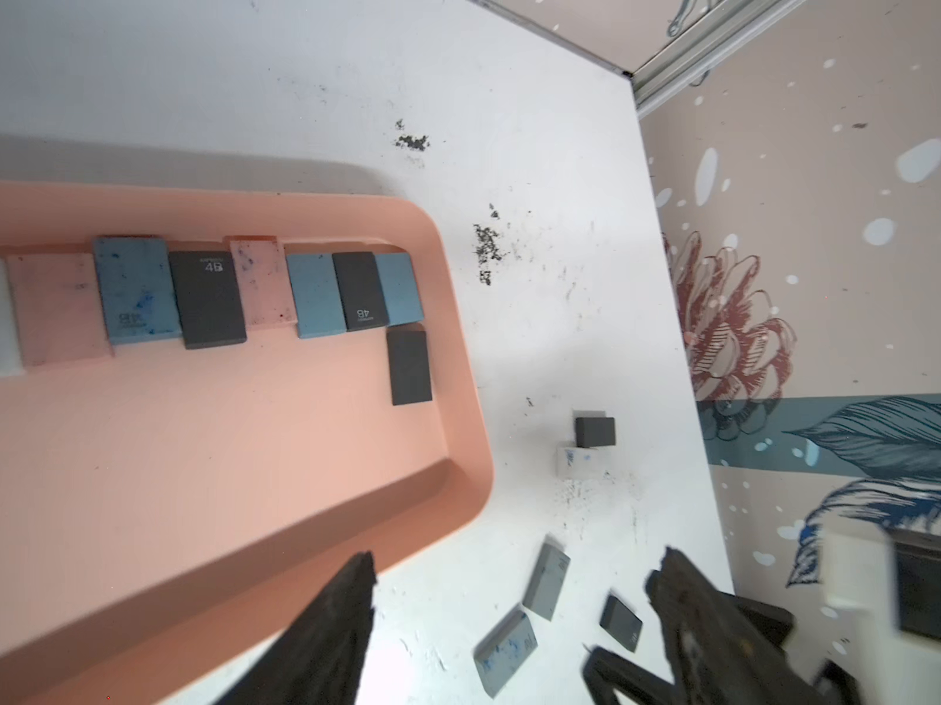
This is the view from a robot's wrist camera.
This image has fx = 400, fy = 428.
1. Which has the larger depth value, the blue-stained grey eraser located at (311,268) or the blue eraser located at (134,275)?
the blue-stained grey eraser
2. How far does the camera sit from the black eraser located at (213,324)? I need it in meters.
0.195 m
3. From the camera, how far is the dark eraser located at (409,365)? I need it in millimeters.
257 mm
